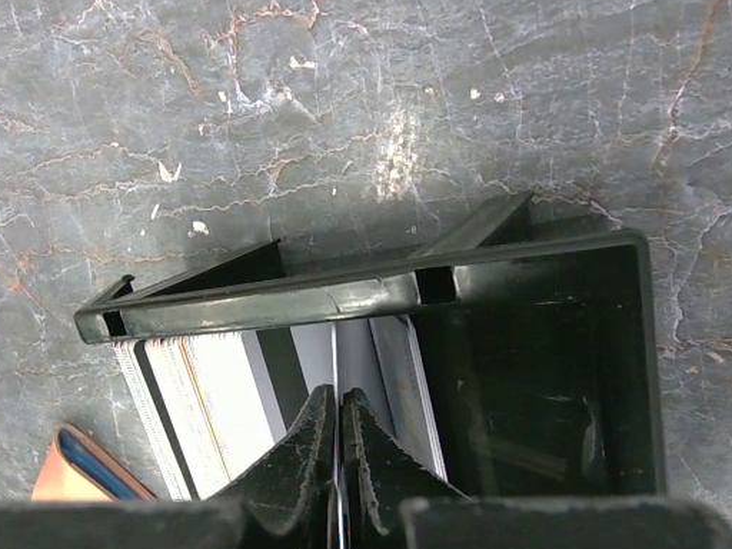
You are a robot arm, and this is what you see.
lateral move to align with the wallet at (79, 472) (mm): 141 left
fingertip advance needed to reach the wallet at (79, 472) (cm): 5
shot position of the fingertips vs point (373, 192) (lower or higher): lower
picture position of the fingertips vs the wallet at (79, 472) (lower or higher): higher
